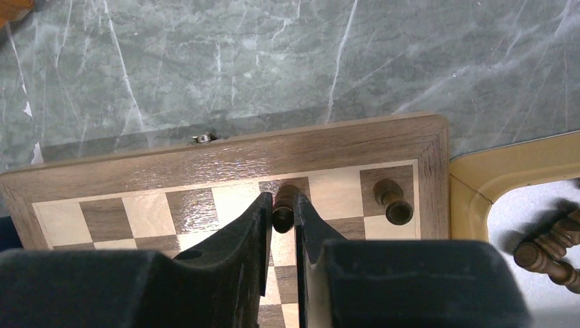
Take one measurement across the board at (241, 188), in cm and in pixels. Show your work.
Real size ≈ 28.6 cm
Endpoints: (7, 204), (446, 175)
Size in pixels = √((446 - 7)² + (204 - 175)²) = 440 px
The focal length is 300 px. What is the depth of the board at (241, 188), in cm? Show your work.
Depth = focal length × real size / size in pixels = 300 × 28.6 / 440 = 19.5 cm
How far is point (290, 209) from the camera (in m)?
0.156
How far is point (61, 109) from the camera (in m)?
0.205
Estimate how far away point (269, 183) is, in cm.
18.3
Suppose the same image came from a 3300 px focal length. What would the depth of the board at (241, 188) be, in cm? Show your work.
Depth = focal length × real size / size in pixels = 3300 × 28.6 / 440 = 214.5 cm
